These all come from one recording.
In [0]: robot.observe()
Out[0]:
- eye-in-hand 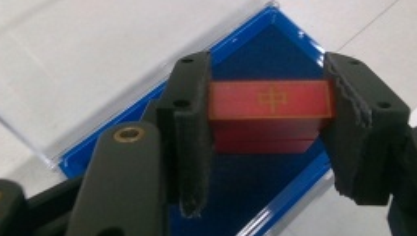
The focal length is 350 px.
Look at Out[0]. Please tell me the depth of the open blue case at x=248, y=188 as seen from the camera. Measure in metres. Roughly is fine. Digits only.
0.15
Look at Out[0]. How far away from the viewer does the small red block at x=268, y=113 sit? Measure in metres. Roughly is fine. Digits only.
0.08
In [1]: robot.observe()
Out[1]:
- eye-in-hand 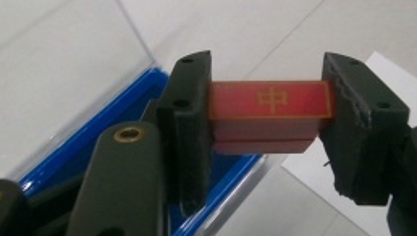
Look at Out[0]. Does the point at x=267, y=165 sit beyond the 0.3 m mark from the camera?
no
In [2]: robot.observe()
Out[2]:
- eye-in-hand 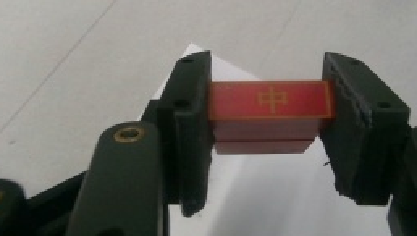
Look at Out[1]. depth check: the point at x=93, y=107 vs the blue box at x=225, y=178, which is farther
point at x=93, y=107
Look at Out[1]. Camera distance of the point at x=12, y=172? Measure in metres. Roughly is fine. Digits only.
0.20
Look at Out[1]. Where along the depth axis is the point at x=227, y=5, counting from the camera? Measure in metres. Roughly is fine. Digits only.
0.25
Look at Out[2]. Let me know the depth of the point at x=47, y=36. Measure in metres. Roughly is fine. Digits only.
0.20
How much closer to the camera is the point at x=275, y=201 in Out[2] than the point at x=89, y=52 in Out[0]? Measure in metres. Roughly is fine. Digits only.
0.04
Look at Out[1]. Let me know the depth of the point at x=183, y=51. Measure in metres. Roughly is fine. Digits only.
0.23
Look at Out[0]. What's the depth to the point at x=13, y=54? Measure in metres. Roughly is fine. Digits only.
0.20
